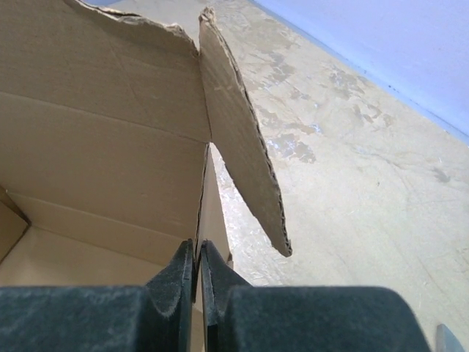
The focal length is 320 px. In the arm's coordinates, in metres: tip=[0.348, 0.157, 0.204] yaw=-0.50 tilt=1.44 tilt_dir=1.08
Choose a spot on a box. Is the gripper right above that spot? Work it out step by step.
Box: at (62, 104)
Going straight down, the gripper lands at: (213, 326)
Error right in the image ≈ -0.059 m
Error up in the image ≈ 0.048 m
Image right, in the arm's axes = (cos(yaw), sin(yaw)) = (cos(-0.50), sin(-0.50)) = (0.878, -0.479)
Image up, in the arm's axes = (-sin(yaw), cos(yaw)) = (0.479, 0.878)
Move = error right · image right + error up · image up = -0.059 · (0.878, -0.479) + 0.048 · (0.479, 0.878) = (-0.029, 0.070) m
Goal = tip + move = (0.348, 0.157) + (-0.029, 0.070) = (0.319, 0.227) m
Distance to move = √((-0.029)² + 0.070²) = 0.076 m
Lined up (within 0.02 m)? 0.076 ≥ 0.02, so no
